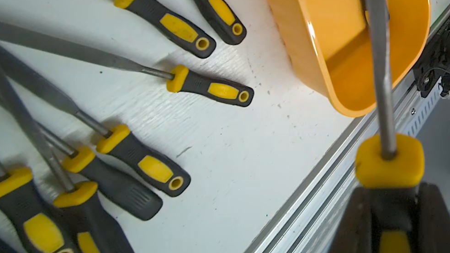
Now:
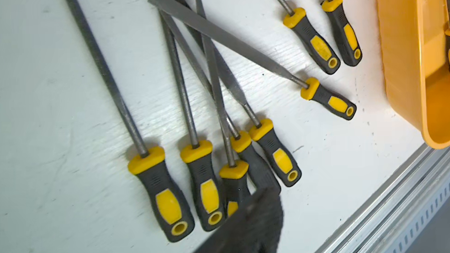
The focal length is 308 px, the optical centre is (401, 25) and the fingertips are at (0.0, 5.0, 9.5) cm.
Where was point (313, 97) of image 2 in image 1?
[183, 88]
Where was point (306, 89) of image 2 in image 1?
[172, 80]
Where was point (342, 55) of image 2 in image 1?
[218, 34]
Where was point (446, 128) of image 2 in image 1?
[369, 93]
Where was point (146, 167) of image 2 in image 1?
out of view
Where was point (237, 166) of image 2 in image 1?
[79, 188]
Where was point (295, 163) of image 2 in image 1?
[177, 168]
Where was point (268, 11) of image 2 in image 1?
out of view
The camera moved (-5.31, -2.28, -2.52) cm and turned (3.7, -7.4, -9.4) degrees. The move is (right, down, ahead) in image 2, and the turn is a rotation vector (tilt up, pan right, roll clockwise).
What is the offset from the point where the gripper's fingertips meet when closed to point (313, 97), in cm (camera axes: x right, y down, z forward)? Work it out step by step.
Match in image 1: (183, 88)
Lens distortion: small
With the camera's turn undone = (183, 88) rotated by (-3.7, 7.4, 9.4) degrees = (228, 72)
Disparity in x = 228 − 313 = -85 px
Pixels from centre = 228 − 401 = -173 px
Depth = (focal length × move right − pixels from centre × move ahead) ÷ disparity = (308 × (-5.31) − (-173) × (-2.52)) ÷ (-85) = (-1635.48 − 435.96) ÷ (-85) = -2071.44 ÷ (-85) = 24.4 cm
Right of the camera ≈ -7.0 cm
Down from the camera ≈ 5.4 cm
From the fingertips = (right, down, depth) − fingertips = (-7.0, 5.4, 24.4) − (0.0, 5.0, 9.5) = (-7.0, 0.4, 14.9) cm
Is that point where the fingertips would close? no
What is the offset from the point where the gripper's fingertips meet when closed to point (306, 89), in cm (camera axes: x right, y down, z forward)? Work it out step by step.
Match in image 1: (172, 80)
Lens distortion: small
With the camera's turn undone = (172, 80) rotated by (-3.7, 7.4, 9.4) degrees = (220, 63)
Disparity in x = 220 − 306 = -86 px
Pixels from centre = 220 − 401 = -181 px
Depth = (focal length × move right − pixels from centre × move ahead) ÷ disparity = (308 × (-5.31) − (-181) × (-2.52)) ÷ (-86) = (-1635.48 − 456.12) ÷ (-86) = -2091.6 ÷ (-86) = 24.3 cm
Right of the camera ≈ -7.5 cm
Down from the camera ≈ 4.7 cm
From the fingertips = (right, down, depth) − fingertips = (-7.5, 4.7, 24.3) − (0.0, 5.0, 9.5) = (-7.5, -0.3, 14.8) cm
Is that point where the fingertips would close? no
